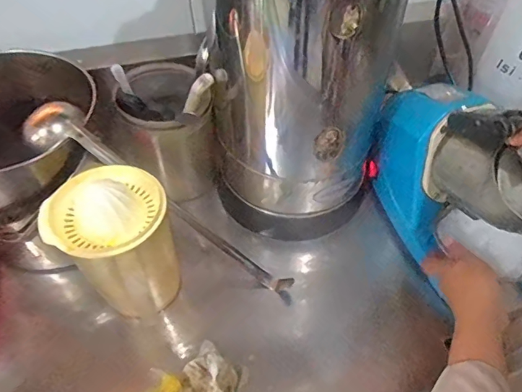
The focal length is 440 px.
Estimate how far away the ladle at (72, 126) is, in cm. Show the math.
Endpoints: (26, 119), (294, 282)
True size ≈ 38.5 cm
Size in pixels = √((294 - 26)² + (282 - 119)²) = 314 px
Depth = focal length × true size / size in pixels = 440 × 38.5 / 314 = 53.9 cm
